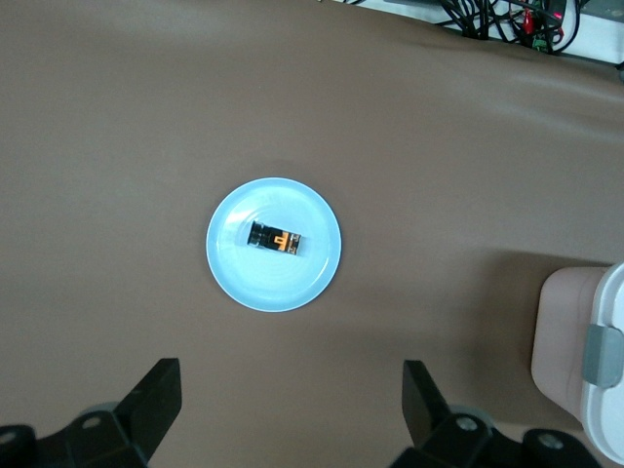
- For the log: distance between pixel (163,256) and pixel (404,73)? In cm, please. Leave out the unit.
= 43.9
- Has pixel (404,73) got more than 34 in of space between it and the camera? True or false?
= false
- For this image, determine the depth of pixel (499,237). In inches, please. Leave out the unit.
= 22.2
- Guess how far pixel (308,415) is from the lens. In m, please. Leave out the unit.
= 0.542
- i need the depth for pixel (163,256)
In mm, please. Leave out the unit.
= 531
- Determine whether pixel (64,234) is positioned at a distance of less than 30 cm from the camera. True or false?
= false
